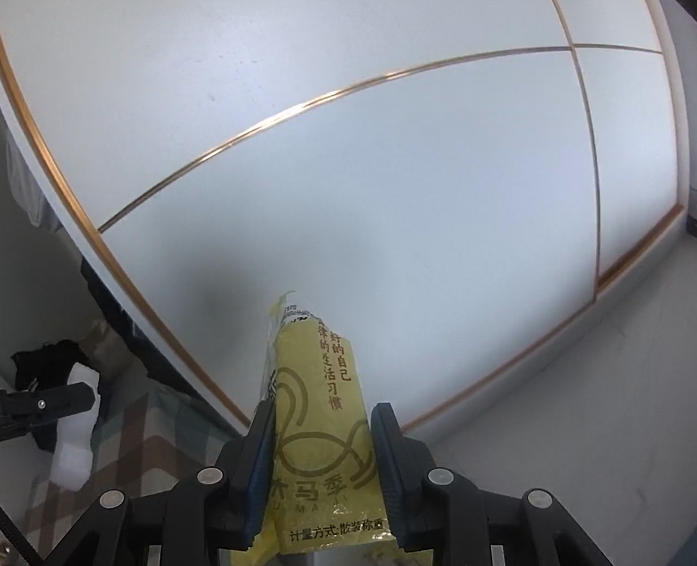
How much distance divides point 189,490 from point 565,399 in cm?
78.6

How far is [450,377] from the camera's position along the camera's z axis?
56.8 cm

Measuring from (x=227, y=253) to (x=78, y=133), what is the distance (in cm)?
22.9

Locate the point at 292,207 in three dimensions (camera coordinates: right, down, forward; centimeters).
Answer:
(-6.0, -8.4, 36.3)

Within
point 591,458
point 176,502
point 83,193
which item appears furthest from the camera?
point 591,458

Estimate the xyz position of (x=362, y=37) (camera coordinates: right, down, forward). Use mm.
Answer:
(21, -279, 305)

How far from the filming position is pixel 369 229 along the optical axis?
1.319 ft

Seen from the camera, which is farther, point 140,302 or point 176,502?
point 140,302

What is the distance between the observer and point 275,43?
283mm

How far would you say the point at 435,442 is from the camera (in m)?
0.650

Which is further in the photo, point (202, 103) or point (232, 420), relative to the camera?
point (232, 420)

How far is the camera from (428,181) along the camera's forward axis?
0.401 metres

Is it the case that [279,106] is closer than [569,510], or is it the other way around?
[279,106]

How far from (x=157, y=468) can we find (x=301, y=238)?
1.121 ft

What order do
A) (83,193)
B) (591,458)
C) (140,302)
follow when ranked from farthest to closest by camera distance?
1. (591,458)
2. (140,302)
3. (83,193)

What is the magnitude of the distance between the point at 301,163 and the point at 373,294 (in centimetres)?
19.2

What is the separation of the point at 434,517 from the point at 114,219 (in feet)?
1.253

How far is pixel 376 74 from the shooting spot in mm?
329

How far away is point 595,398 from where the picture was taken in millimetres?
568

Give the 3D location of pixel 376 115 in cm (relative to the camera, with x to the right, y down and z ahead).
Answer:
(3.4, -19.2, 34.9)

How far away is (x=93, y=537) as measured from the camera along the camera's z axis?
40 mm

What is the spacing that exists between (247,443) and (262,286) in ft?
1.040

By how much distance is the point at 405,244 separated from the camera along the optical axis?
1.400 ft
